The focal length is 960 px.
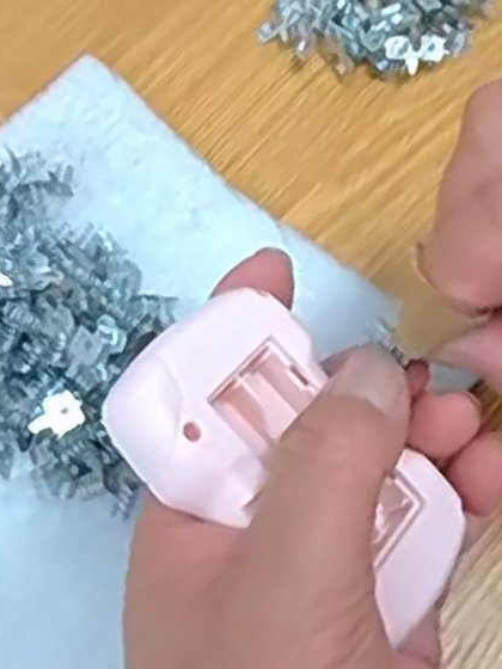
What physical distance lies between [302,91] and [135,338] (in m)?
0.127

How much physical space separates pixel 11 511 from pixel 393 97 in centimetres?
20.3

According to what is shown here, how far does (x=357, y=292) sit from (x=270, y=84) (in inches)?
3.88

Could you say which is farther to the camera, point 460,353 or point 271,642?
point 460,353

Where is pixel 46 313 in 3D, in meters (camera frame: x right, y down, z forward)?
(-0.063, -0.007, 0.295)

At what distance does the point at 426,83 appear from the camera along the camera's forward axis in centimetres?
36.3

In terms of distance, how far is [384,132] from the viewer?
356mm

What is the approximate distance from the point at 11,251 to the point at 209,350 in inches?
4.46

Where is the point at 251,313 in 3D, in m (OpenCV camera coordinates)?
(0.000, -0.005, 0.229)

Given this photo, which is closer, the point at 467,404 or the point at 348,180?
the point at 467,404

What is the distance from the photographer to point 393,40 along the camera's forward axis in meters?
0.361

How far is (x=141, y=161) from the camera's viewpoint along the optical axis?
0.339m

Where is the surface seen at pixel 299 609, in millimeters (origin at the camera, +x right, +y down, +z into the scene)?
(9, 51, 183)

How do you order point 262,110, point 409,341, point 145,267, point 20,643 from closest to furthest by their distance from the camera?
1. point 409,341
2. point 20,643
3. point 145,267
4. point 262,110

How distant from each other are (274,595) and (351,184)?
194mm

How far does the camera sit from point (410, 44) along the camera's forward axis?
360 mm

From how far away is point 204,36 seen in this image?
374mm

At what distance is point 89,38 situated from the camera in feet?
1.221

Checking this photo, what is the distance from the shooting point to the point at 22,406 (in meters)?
0.293

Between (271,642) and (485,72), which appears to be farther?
(485,72)

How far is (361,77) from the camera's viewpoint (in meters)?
0.363

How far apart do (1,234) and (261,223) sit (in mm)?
87

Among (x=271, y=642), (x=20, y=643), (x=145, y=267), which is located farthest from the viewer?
(x=145, y=267)
